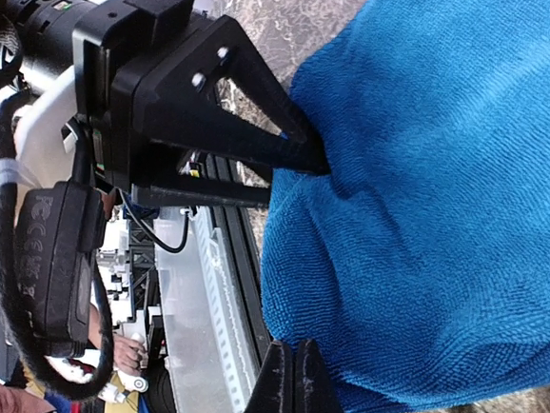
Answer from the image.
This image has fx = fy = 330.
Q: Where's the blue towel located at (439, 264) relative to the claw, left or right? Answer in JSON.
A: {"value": "right"}
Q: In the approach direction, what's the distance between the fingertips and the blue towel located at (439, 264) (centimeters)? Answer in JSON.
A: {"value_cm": 0.5}
